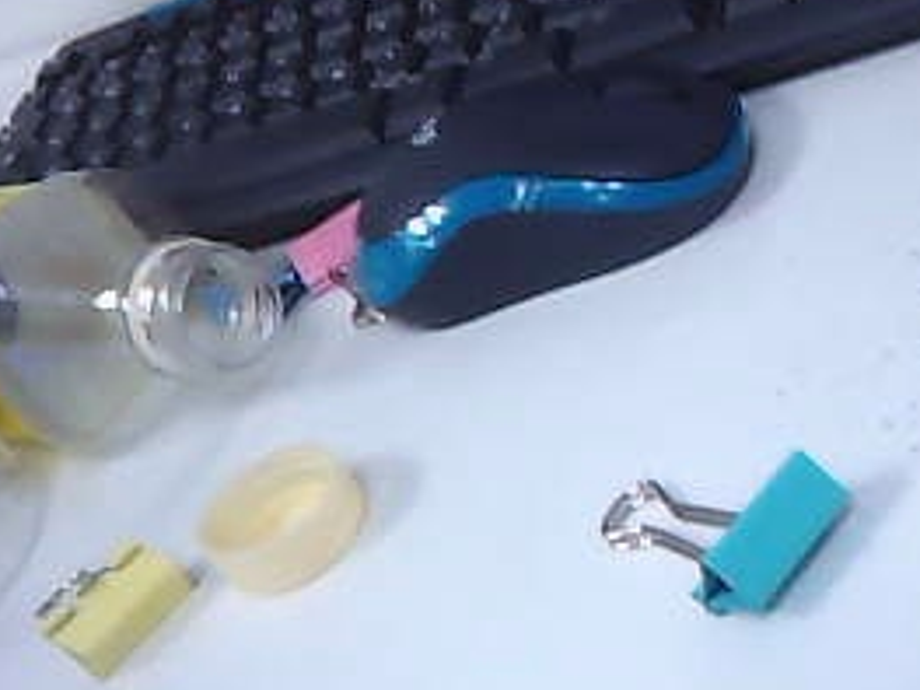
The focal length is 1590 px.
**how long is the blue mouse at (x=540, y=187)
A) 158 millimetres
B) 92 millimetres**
B

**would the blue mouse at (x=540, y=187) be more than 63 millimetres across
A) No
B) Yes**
A

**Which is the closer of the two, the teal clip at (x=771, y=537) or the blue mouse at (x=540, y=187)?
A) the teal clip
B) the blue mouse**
A

